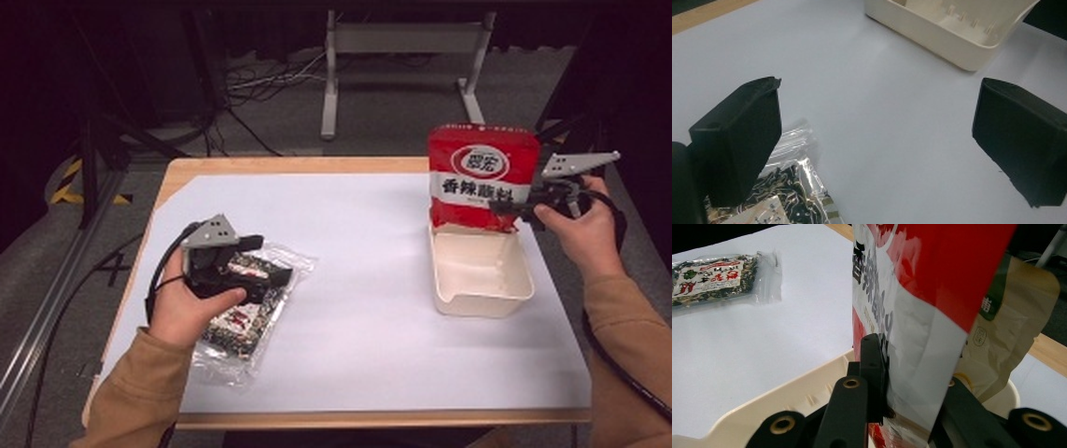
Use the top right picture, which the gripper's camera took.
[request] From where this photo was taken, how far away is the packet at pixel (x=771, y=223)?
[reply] Around 20.1 cm
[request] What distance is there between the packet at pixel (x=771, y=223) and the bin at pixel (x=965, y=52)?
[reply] Around 30.0 cm
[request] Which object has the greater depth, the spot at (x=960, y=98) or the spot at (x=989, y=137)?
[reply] The spot at (x=960, y=98)
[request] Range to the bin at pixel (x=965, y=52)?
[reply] Around 34.2 cm
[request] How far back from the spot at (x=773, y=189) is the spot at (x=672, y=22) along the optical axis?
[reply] Around 15.1 cm
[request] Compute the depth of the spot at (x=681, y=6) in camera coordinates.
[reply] Around 144.1 cm
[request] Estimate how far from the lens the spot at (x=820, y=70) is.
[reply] Around 33.5 cm
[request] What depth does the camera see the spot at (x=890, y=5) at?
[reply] Around 37.3 cm
